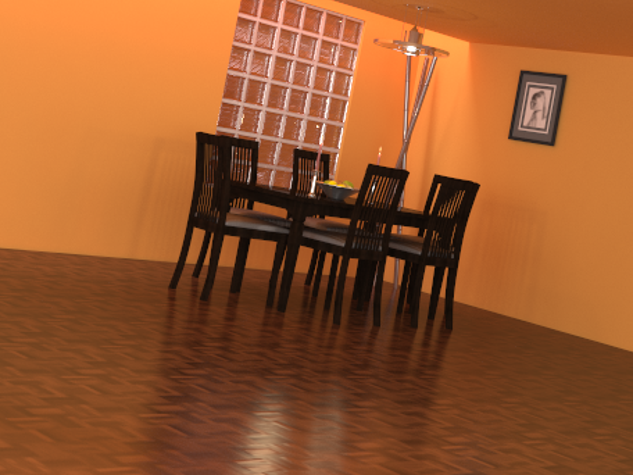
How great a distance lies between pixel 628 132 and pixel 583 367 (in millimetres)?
1782

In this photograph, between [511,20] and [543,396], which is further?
[511,20]

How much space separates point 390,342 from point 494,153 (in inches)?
101

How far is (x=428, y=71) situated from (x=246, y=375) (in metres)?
4.10

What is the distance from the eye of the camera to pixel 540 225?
303 inches

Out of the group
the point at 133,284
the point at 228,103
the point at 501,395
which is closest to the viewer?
the point at 501,395

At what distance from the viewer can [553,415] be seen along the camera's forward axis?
4717 millimetres

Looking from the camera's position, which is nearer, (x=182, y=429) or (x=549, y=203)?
(x=182, y=429)

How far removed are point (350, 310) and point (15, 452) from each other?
3.82 metres

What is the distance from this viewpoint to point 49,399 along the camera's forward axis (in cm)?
355

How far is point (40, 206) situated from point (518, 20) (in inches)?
109

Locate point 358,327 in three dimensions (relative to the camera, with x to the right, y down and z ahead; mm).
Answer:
(210, 436, 6122)

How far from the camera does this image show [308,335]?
557 cm

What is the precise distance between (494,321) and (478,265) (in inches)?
27.4

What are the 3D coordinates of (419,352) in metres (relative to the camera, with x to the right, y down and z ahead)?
(0.47, 0.52, 5.68)

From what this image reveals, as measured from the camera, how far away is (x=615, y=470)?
398cm

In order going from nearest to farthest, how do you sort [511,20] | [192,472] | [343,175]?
[192,472] → [511,20] → [343,175]

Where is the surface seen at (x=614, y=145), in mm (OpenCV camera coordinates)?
(1798, -556, 7365)

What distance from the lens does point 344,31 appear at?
8.03 metres

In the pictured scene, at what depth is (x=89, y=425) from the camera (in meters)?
3.35

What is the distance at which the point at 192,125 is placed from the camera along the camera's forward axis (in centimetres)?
730

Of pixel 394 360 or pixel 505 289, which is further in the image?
pixel 505 289

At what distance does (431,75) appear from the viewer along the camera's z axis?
8.05 m
